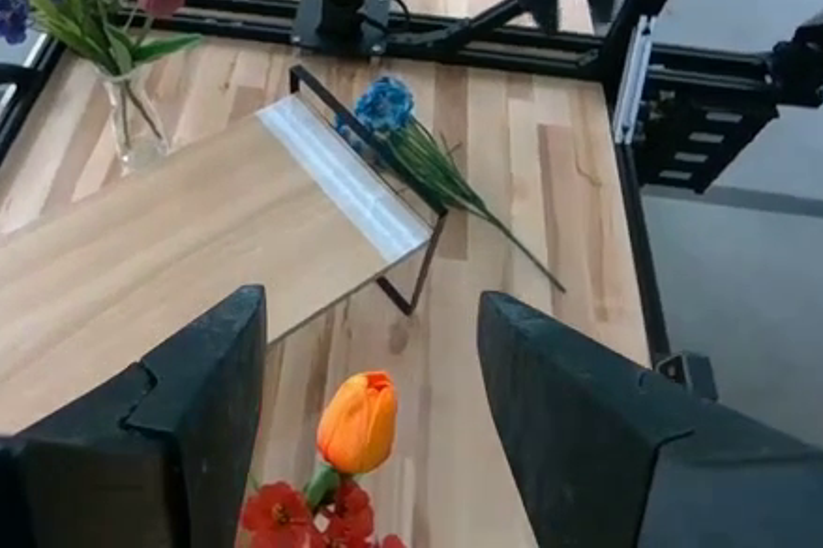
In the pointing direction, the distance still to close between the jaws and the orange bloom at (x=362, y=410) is 0.116 metres.
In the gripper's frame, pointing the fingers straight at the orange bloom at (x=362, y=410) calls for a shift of 0.005 metres right and 0.110 metres down.
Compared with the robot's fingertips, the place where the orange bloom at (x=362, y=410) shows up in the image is lower.
